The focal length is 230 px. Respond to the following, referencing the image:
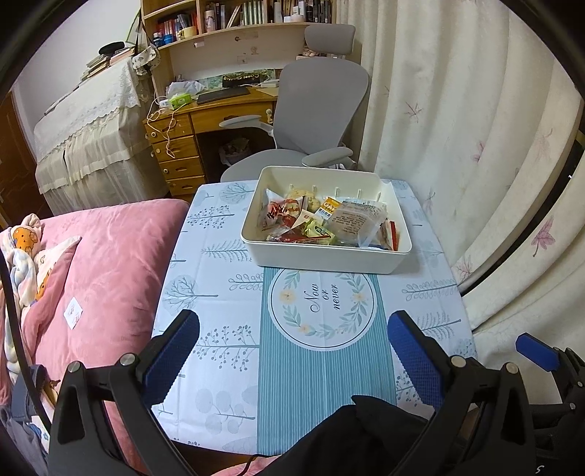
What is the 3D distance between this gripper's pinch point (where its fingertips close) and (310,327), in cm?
27.2

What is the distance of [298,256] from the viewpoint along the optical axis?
411 millimetres

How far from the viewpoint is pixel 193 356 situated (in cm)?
34.2

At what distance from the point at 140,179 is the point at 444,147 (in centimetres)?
165.1

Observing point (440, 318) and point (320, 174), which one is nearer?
point (440, 318)

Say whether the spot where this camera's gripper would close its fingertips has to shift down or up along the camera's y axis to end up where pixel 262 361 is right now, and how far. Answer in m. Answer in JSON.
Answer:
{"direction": "down", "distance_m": 0.155}

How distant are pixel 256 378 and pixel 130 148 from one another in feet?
4.956

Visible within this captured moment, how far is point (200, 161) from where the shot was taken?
1.313m

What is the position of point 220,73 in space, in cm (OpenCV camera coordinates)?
(-52.6, -129.4, 124.4)

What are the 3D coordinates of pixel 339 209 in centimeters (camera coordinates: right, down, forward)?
(10.0, -8.0, 46.0)

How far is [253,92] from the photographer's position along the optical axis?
3.646 ft

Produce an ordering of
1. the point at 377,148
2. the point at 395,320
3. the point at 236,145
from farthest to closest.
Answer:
1. the point at 236,145
2. the point at 377,148
3. the point at 395,320

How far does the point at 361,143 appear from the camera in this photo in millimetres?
784

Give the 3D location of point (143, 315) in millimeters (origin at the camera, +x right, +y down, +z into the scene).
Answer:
(-449, 206, 557)

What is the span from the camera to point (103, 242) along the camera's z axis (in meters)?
0.675

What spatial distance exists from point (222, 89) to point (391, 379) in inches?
65.87

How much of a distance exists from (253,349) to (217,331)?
74 mm

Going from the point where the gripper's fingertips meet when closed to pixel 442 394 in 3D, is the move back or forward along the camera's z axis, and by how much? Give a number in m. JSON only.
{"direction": "back", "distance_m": 0.076}

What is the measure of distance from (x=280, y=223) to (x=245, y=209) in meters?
0.130

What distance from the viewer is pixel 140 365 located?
0.206 feet

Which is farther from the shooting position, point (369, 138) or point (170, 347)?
point (369, 138)

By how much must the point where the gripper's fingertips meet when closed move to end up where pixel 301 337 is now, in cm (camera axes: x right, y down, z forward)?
(1.8, 12.0, 23.7)

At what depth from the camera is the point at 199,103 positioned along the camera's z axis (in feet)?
3.413

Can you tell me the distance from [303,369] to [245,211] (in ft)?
1.300

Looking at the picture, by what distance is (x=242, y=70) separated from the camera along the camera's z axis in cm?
124.6

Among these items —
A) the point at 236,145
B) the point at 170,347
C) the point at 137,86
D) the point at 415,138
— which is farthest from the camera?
the point at 236,145
